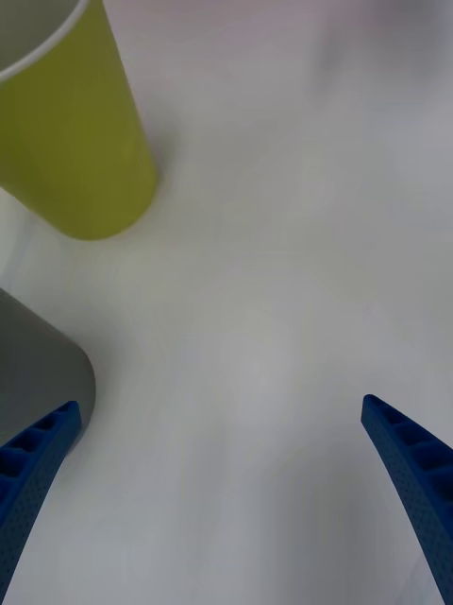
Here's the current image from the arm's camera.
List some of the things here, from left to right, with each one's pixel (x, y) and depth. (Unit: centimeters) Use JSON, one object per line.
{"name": "gray cup", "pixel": [41, 370], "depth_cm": 29.1}
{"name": "yellow-green paper cup", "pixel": [75, 150], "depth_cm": 32.9}

